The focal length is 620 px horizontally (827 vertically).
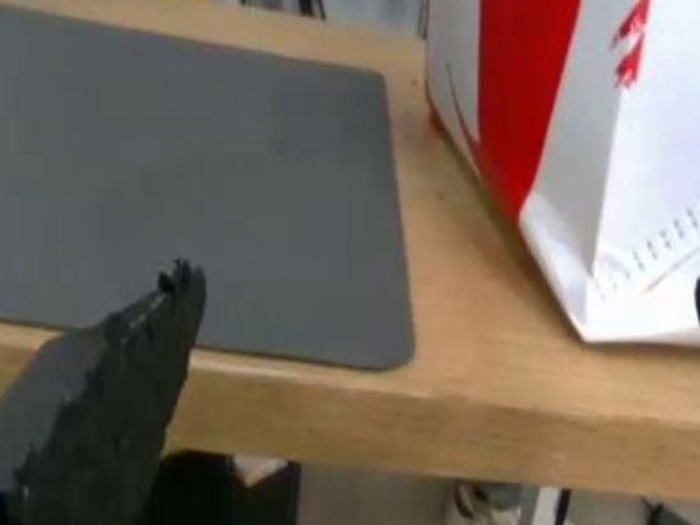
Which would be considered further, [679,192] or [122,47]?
[122,47]

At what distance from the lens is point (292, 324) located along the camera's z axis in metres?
0.200

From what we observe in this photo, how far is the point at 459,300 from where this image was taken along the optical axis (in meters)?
0.225

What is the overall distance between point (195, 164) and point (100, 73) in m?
0.142

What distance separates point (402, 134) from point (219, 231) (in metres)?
0.177

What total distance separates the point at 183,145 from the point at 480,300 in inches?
6.79

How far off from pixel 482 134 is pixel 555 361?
0.090 m

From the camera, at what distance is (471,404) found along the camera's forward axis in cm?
17.8

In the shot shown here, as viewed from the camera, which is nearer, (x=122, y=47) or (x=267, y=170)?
(x=267, y=170)

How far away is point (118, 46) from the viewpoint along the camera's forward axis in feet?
1.537

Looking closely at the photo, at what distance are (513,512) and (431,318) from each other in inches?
42.98

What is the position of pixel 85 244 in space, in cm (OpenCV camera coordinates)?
(-9.3, -0.5, 23.0)

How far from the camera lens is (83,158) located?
0.290 meters

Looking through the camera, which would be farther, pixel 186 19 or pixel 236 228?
pixel 186 19

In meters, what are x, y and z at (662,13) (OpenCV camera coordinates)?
(0.096, -0.057, 0.182)

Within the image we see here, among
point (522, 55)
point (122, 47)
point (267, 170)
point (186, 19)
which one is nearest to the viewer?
point (522, 55)

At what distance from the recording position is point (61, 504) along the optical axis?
0.271 feet

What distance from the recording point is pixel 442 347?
19.9cm

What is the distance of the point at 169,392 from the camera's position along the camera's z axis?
0.114m

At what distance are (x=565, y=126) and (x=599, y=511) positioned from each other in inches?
51.99

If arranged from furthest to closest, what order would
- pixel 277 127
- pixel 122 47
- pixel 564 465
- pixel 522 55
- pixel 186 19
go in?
pixel 186 19, pixel 122 47, pixel 277 127, pixel 522 55, pixel 564 465

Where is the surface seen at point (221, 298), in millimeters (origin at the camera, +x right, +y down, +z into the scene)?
(-42, 9, 210)

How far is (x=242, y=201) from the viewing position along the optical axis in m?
0.277
